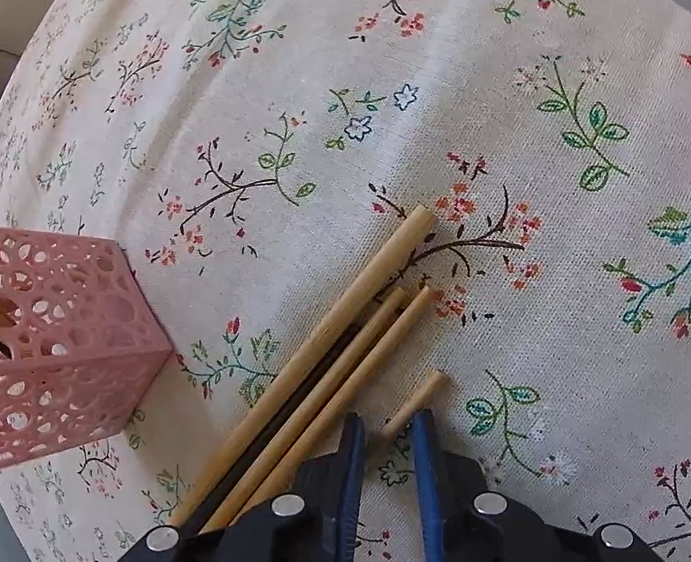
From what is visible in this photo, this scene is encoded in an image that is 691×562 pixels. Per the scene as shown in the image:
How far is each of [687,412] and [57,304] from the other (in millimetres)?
206

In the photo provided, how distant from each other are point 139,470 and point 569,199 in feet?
0.695

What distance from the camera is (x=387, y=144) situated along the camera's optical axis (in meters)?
0.123

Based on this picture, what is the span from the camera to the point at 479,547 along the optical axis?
0.064 m

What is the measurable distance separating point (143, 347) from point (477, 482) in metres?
0.126

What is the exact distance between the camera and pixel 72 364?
11.3 cm

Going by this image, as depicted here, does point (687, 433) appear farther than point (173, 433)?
No

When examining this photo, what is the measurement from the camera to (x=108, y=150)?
190mm

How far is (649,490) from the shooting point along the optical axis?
0.083m

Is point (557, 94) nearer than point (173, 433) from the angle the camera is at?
Yes

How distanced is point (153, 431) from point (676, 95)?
0.782 feet

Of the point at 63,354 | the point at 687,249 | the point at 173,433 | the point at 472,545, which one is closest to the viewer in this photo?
the point at 472,545

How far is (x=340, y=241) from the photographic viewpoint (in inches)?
5.03

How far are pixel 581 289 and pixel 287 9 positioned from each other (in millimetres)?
156

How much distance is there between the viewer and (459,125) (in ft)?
0.376

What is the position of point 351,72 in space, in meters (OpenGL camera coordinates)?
(0.000, 0.073, -0.131)

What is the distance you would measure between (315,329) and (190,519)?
105 millimetres

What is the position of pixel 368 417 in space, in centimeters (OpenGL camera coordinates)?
(0.7, -4.2, -12.2)

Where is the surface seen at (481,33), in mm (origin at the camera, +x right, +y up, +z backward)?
(41, 83, -112)

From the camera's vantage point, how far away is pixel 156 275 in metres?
0.163

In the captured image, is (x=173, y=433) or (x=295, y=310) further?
(x=173, y=433)

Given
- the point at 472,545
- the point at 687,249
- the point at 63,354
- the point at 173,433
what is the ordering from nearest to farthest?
the point at 472,545 < the point at 687,249 < the point at 63,354 < the point at 173,433

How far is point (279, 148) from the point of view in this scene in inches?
5.54
